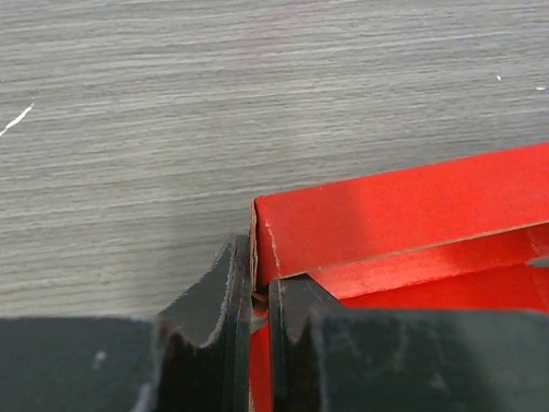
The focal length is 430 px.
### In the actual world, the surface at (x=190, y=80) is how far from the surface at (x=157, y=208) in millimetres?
63

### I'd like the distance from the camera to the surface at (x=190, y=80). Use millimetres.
202

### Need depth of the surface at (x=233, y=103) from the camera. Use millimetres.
201

